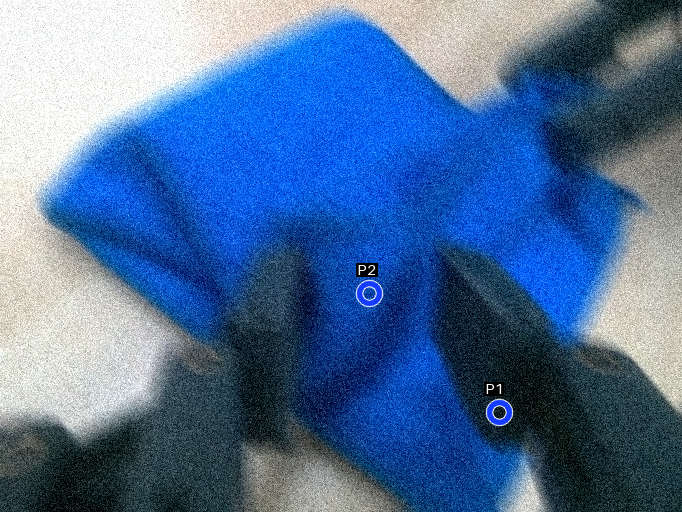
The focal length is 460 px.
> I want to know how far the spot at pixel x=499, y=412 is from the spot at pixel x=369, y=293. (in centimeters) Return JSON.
{"result_cm": 3.2}
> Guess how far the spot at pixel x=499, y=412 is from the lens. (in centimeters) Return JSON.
{"result_cm": 7.5}
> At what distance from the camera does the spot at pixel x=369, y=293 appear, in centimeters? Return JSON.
{"result_cm": 9.2}
